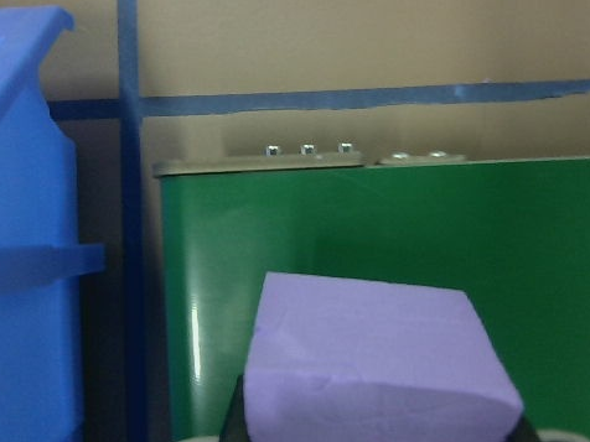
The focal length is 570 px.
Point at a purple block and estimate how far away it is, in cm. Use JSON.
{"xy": [382, 391], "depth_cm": 13.4}
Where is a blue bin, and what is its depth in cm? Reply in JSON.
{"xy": [4, 259], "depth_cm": 20.0}
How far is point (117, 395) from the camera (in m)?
0.280
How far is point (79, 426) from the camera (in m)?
0.269
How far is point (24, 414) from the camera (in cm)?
21.5
